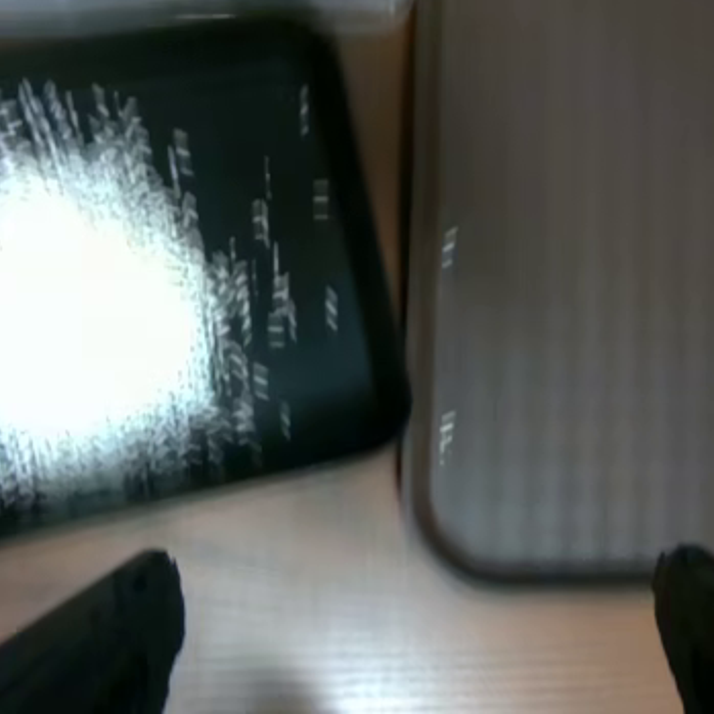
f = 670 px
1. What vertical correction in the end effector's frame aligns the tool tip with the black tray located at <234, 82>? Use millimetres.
The up/down move of the end effector in its own frame that lines it up with the black tray located at <234, 82> is 49 mm up.
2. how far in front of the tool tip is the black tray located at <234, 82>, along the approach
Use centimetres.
Estimated 23.8 cm.
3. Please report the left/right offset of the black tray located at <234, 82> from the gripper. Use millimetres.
Roughly 78 mm left for the black tray located at <234, 82>.
